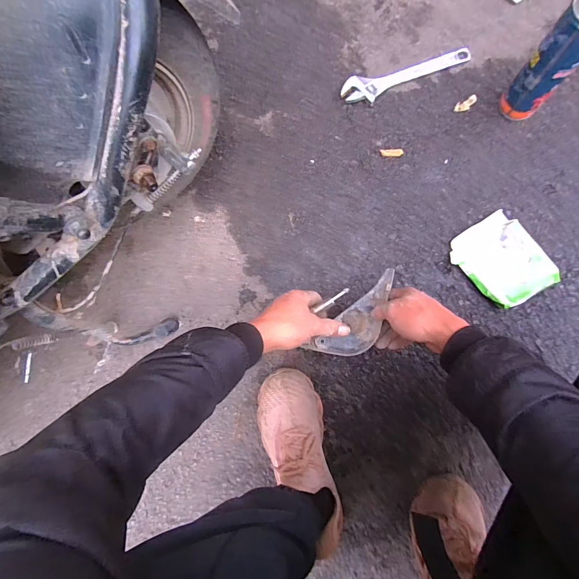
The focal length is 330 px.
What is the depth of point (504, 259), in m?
0.561
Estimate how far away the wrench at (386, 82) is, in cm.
63.1
